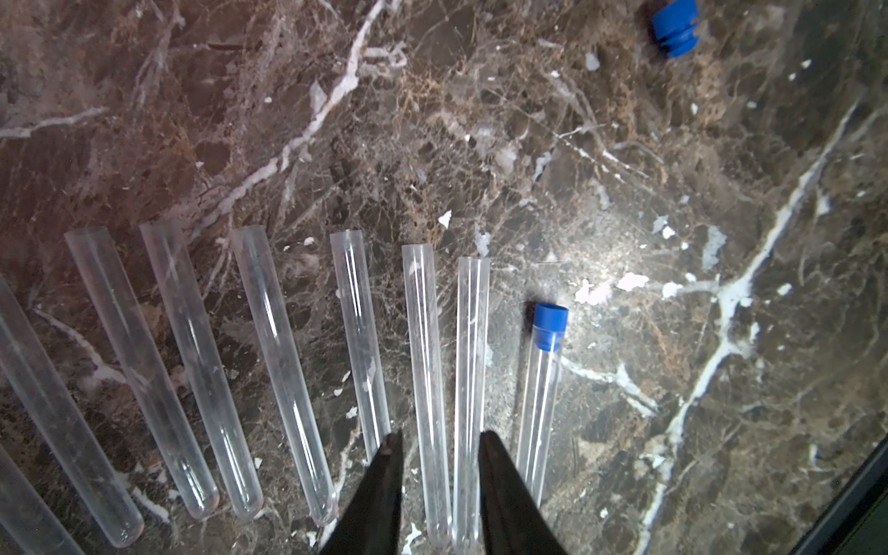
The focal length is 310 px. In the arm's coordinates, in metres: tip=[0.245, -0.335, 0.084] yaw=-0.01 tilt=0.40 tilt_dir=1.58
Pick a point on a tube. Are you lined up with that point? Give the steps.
Tube: at (90, 243)
Going straight down, the gripper lands at: (438, 363)
Gap right in the image ≈ -0.176 m
Gap up in the image ≈ 0.059 m
Image right, in the arm's axes = (cos(yaw), sin(yaw)) = (cos(-0.01), sin(-0.01)) = (1.000, -0.010)
Image up, in the arm's axes = (-sin(yaw), cos(yaw)) = (0.010, 1.000)
Move = gap right × image right + gap up × image up = -0.176 × (1.000, -0.010) + 0.059 × (0.010, 1.000) = (-0.175, 0.061) m
New position = tip + move = (0.245, -0.335) + (-0.175, 0.061) = (0.070, -0.274) m
Distance to move = √((-0.175)² + 0.061²) = 0.185 m
Lined up (within 0.02 m)? 0.185 ≥ 0.02, so no
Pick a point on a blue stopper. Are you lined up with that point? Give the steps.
Blue stopper: at (673, 20)
Going straight down, the gripper lands at: (438, 363)
Gap right in the image ≈ 0.104 m
Gap up in the image ≈ 0.149 m
Image right, in the arm's axes = (cos(yaw), sin(yaw)) = (cos(-0.01), sin(-0.01)) = (1.000, -0.010)
Image up, in the arm's axes = (-sin(yaw), cos(yaw)) = (0.010, 1.000)
Move = gap right × image right + gap up × image up = 0.104 × (1.000, -0.010) + 0.149 × (0.010, 1.000) = (0.105, 0.148) m
New position = tip + move = (0.245, -0.335) + (0.105, 0.148) = (0.350, -0.187) m
Distance to move = √(0.105² + 0.148²) = 0.181 m
Lined up (within 0.02 m)? 0.181 ≥ 0.02, so no
